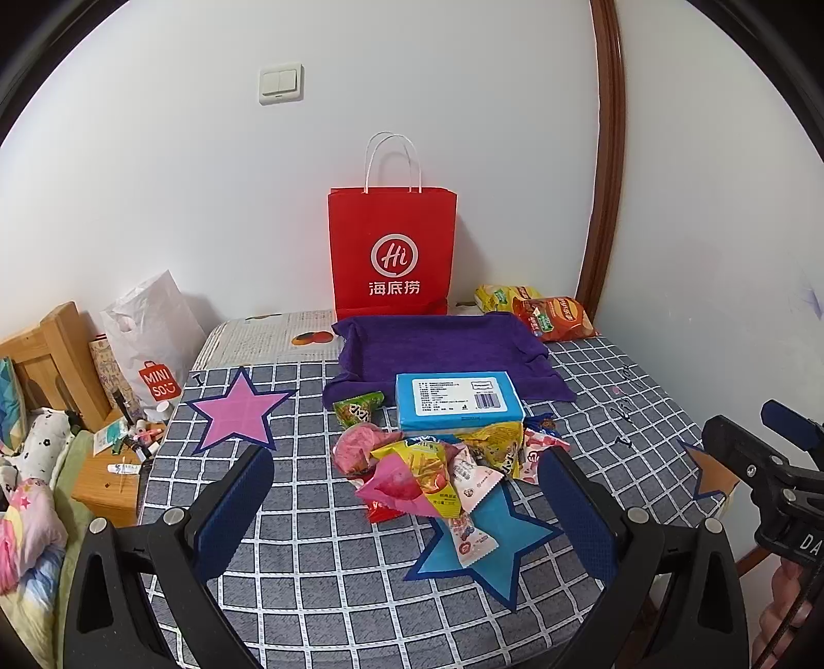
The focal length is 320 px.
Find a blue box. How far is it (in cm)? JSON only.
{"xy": [459, 402], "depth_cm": 38.1}
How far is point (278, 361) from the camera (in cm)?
53.4
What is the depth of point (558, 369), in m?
0.534
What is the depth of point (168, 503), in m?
0.273
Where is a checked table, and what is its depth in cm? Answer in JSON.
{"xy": [320, 566], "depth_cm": 24.9}
